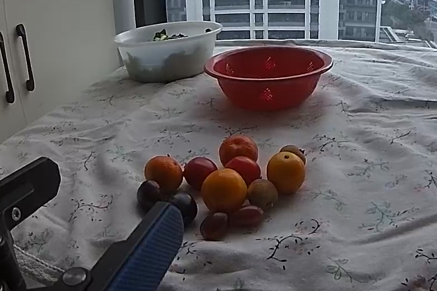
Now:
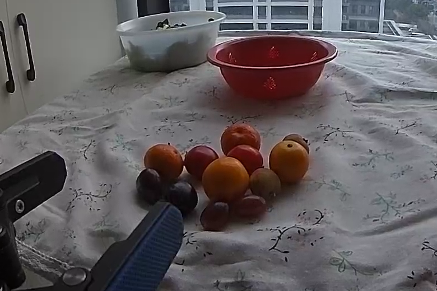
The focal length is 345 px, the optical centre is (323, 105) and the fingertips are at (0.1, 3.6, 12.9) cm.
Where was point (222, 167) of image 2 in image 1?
[220, 178]
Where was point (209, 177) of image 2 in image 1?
[208, 188]
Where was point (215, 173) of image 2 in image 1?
[214, 184]
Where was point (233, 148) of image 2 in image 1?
[231, 159]
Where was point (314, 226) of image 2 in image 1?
[311, 236]
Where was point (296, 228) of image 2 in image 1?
[293, 237]
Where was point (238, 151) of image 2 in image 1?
[236, 163]
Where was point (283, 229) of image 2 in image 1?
[281, 239]
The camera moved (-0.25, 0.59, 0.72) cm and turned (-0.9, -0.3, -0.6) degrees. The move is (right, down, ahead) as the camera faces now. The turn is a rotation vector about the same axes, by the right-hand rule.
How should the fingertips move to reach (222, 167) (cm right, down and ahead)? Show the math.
Same point in image 1: (220, 178)
Lens distortion: small
Corrected for the turn = (220, 178) rotated by (0.9, 0.3, 0.6) degrees = (222, 171)
Shift in y = 171 - 167 = 4 px, too small to triangulate
Estimated depth ~ 26.3 cm
Right of the camera ~ -8.1 cm
Down from the camera ~ 4.9 cm
Offset = (right, down, depth) - fingertips = (-8.1, 4.9, 26.3) - (0.1, 3.6, 12.9) = (-8.2, 1.3, 13.4) cm
If I closed now, would that point be between the fingertips? no
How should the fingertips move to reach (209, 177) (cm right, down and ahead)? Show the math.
Same point in image 1: (208, 188)
Lens distortion: small
Corrected for the turn = (208, 188) rotated by (0.9, 0.3, 0.6) degrees = (210, 181)
Shift in y = 181 - 177 = 4 px, too small to triangulate
Estimated depth ~ 25.9 cm
Right of the camera ~ -9.0 cm
Down from the camera ~ 5.7 cm
Offset = (right, down, depth) - fingertips = (-9.0, 5.7, 25.9) - (0.1, 3.6, 12.9) = (-9.1, 2.1, 13.0) cm
If I closed now, would that point be between the fingertips? no
